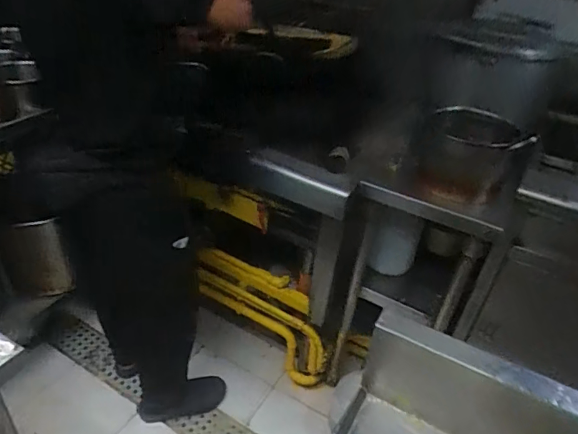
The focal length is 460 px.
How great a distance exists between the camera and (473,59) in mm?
1181

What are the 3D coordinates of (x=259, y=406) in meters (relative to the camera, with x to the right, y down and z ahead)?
(-0.098, 0.618, 1.508)

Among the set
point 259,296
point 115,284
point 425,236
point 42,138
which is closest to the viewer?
point 42,138

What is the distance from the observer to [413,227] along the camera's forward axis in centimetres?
114.2

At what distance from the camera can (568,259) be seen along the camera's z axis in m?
1.130

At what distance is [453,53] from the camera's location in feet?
3.837

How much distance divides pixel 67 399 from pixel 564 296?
4.686 ft

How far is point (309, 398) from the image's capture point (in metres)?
1.503

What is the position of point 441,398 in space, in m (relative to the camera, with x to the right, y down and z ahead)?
(0.214, 0.255, 0.647)

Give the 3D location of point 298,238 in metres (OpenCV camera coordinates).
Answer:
(0.026, 0.060, 1.286)

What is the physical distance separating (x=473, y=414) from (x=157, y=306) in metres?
1.243

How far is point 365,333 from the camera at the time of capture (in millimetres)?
1404

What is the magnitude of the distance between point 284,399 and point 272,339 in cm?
19.5

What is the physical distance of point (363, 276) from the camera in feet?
4.204

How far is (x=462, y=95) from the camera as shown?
129.9 cm

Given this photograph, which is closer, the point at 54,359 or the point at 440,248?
the point at 440,248

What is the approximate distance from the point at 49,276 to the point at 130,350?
39.6 centimetres

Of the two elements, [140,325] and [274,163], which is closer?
[274,163]

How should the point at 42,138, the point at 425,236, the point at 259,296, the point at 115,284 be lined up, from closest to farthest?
the point at 42,138
the point at 425,236
the point at 259,296
the point at 115,284

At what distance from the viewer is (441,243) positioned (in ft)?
4.045

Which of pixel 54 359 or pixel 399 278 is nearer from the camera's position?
pixel 399 278

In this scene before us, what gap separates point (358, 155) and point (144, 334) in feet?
3.205

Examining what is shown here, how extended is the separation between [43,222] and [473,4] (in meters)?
1.499
